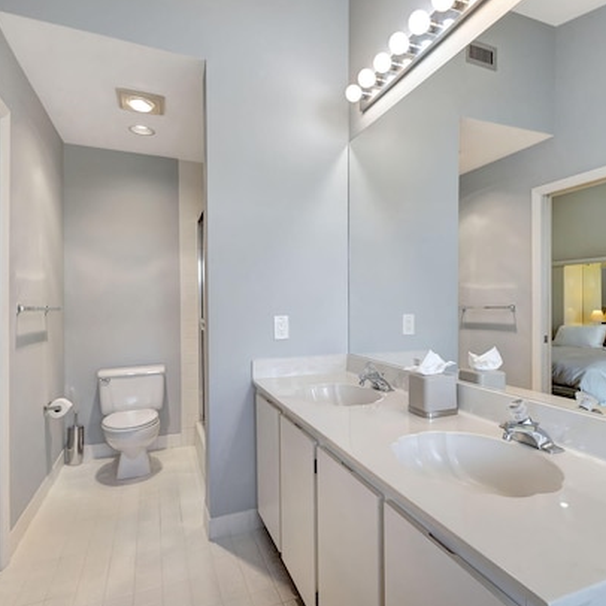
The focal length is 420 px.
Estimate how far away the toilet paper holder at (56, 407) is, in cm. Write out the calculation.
Edge pixels: (46, 415), (71, 401)
Physical size: about 16.5 cm
Size in the image = sqrt((71 - 46)^2 + (415 - 401)^2) = 29 px
Distance = focal length * physical size / size in the image = 420 * 16.5 / 29 = 239.0 cm
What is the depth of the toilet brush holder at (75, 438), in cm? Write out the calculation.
Edge pixels: (75, 412), (73, 465)
Physical size: about 38.3 cm
Size in the image = sqrt((75 - 73)^2 + (465 - 412)^2) = 53 px
Distance = focal length * physical size / size in the image = 420 * 38.3 / 53 = 303.5 cm
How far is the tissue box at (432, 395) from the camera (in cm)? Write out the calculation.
Edge pixels: (408, 395), (457, 395)
Physical size: about 17.0 cm
Size in the image = 457 - 408 = 49 px
Distance = focal length * physical size / size in the image = 420 * 17.0 / 49 = 145.7 cm
